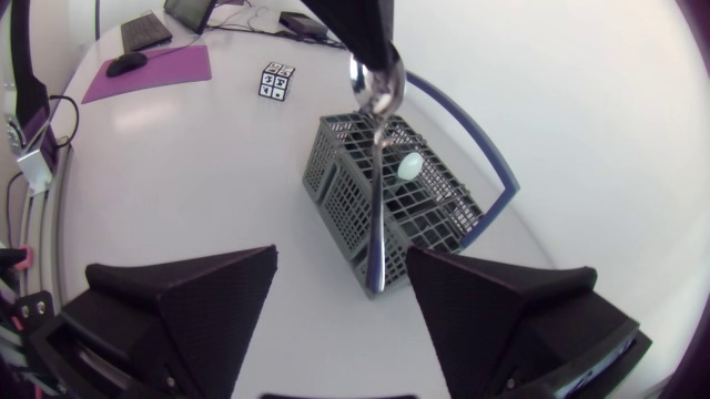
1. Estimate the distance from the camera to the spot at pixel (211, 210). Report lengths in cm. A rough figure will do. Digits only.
30
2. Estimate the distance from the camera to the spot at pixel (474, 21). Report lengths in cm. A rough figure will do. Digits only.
51
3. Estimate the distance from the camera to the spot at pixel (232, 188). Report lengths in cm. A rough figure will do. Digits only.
33
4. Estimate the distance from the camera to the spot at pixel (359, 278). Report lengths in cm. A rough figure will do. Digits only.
31
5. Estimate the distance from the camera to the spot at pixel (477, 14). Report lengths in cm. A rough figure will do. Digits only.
50
